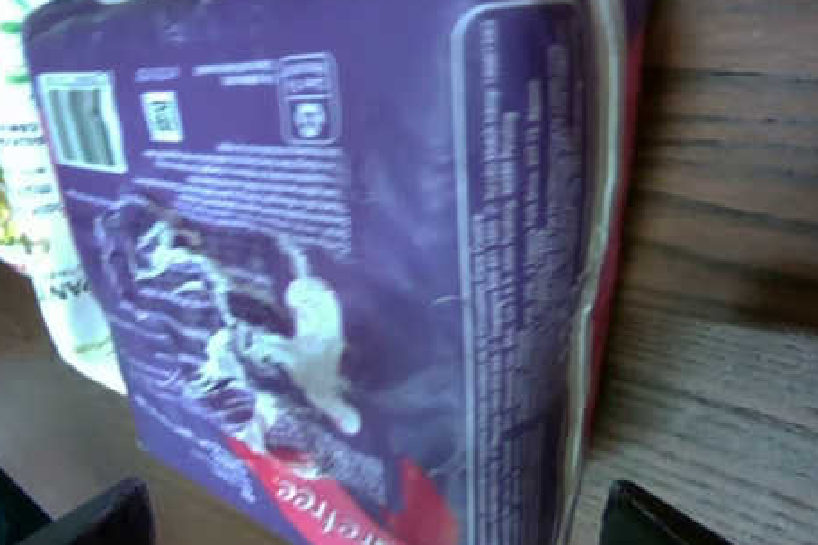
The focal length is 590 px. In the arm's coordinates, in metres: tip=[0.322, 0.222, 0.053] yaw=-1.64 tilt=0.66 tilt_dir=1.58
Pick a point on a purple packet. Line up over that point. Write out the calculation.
Purple packet: pixel (340, 141)
Where the gripper would land: (395, 489)
Error right in the image ≈ -0.009 m
Error up in the image ≈ 0.058 m
Image right, in the arm's axes = (cos(yaw), sin(yaw)) = (cos(-1.64), sin(-1.64)) = (-0.069, -0.998)
Image up, in the arm's axes = (-sin(yaw), cos(yaw)) = (0.998, -0.069)
Move = error right × image right + error up × image up = -0.009 × (-0.069, -0.998) + 0.058 × (0.998, -0.069) = (0.059, 0.005) m
Goal = tip + move = (0.322, 0.222) + (0.059, 0.005) = (0.381, 0.227) m
Length of the move = √(0.059² + 0.005²) = 0.059 m
Already lined up (within 0.02 m)? 0.059 ≥ 0.02, so no
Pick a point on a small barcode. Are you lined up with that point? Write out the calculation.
Small barcode: pixel (81, 114)
Where the gripper would land: (395, 489)
Error right in the image ≈ -0.077 m
Error up in the image ≈ 0.054 m
Image right, in the arm's axes = (cos(yaw), sin(yaw)) = (cos(-1.64), sin(-1.64)) = (-0.069, -0.998)
Image up, in the arm's axes = (-sin(yaw), cos(yaw)) = (0.998, -0.069)
Move = error right × image right + error up × image up = -0.077 × (-0.069, -0.998) + 0.054 × (0.998, -0.069) = (0.059, 0.073) m
Goal = tip + move = (0.322, 0.222) + (0.059, 0.073) = (0.381, 0.295) m
Length of the move = √(0.059² + 0.073²) = 0.094 m
Lined up (within 0.02 m)? 0.094 ≥ 0.02, so no
